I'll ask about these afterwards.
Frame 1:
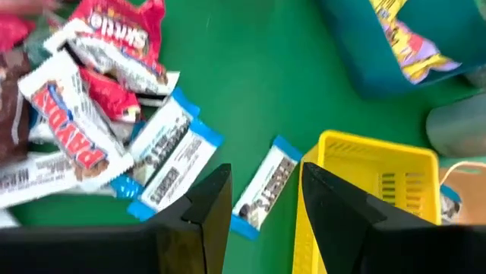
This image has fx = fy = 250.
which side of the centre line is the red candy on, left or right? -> left
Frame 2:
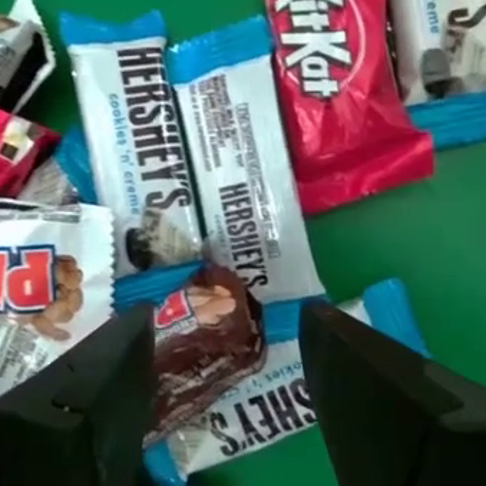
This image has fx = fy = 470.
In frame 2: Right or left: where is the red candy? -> right
